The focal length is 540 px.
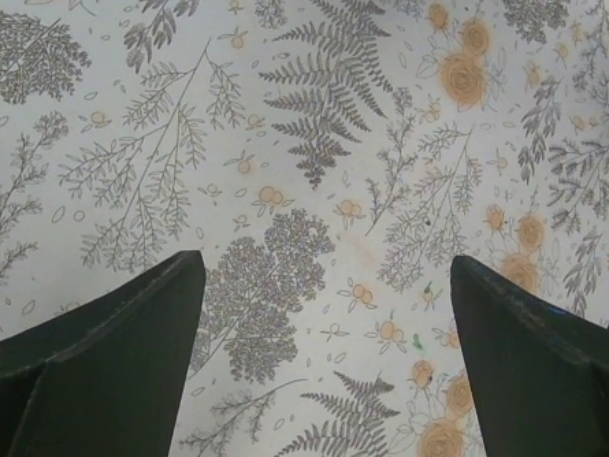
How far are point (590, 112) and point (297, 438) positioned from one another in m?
0.384

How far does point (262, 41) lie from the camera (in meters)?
0.377

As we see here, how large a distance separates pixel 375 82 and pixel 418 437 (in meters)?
0.267

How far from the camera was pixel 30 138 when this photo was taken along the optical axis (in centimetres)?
32.4

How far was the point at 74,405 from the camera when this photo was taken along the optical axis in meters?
0.080

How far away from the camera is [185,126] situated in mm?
355

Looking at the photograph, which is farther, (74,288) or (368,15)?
(368,15)

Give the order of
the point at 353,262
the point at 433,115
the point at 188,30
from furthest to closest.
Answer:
the point at 433,115, the point at 353,262, the point at 188,30

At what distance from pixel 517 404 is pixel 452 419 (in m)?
0.339

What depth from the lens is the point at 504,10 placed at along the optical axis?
454 mm

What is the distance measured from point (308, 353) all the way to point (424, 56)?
24.8cm

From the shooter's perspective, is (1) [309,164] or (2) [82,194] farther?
(1) [309,164]

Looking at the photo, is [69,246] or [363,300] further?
[363,300]

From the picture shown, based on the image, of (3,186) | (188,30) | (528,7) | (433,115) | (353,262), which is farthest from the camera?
(528,7)

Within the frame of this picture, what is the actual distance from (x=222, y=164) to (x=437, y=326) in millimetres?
201

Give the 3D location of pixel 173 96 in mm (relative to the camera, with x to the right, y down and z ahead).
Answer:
(-86, -87, 354)

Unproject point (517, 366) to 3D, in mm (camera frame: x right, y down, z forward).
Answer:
(39, 25, 96)

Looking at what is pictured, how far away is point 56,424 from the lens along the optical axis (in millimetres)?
75

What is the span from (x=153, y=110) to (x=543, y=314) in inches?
11.94

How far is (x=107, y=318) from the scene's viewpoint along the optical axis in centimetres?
9.8

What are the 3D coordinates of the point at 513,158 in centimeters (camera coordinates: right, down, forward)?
(17.9, -6.0, 44.6)

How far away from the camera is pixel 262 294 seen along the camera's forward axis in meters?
0.365

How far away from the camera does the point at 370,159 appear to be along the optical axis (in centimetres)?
39.9
